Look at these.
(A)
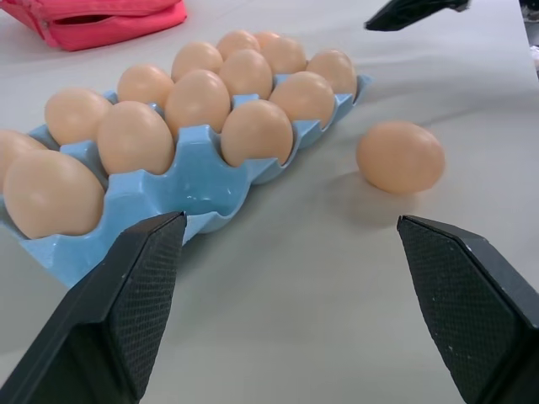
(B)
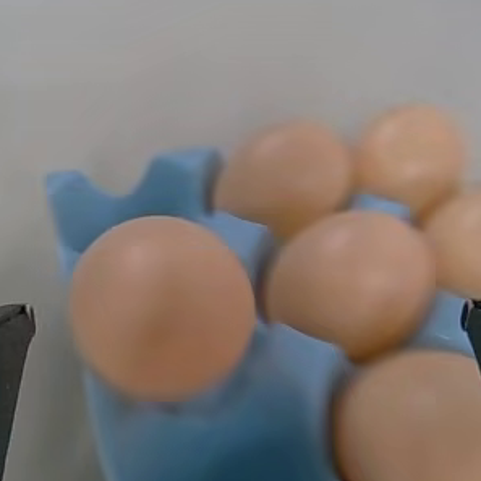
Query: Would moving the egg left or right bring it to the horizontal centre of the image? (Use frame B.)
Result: right
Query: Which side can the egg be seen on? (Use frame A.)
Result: right
